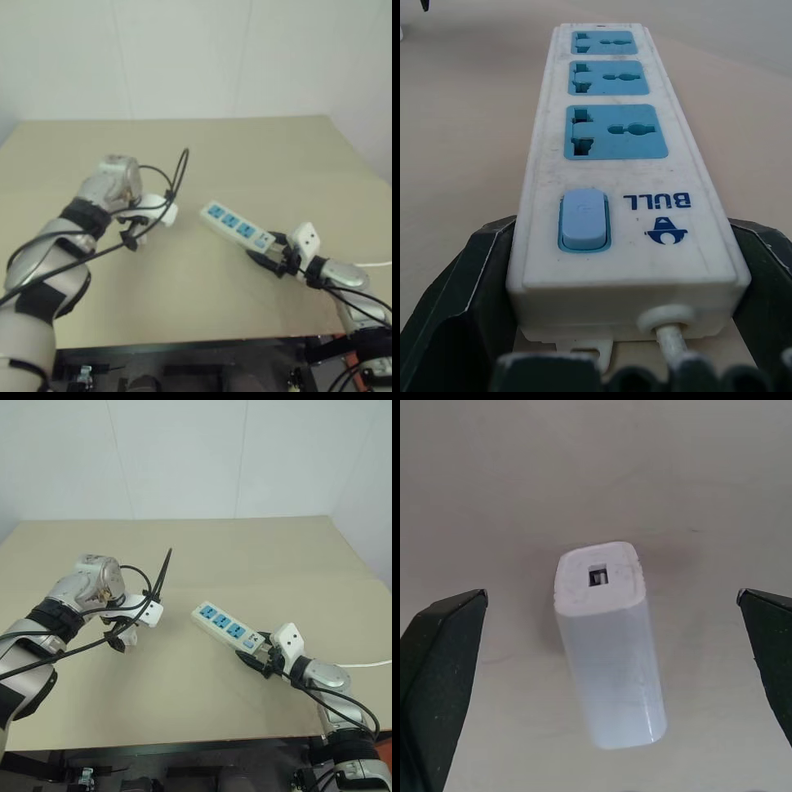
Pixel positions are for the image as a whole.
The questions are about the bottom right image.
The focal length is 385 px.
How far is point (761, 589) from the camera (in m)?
0.118
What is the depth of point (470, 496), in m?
0.107
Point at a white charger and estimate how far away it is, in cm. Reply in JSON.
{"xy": [607, 642], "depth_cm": 9.5}
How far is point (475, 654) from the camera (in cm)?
9.5
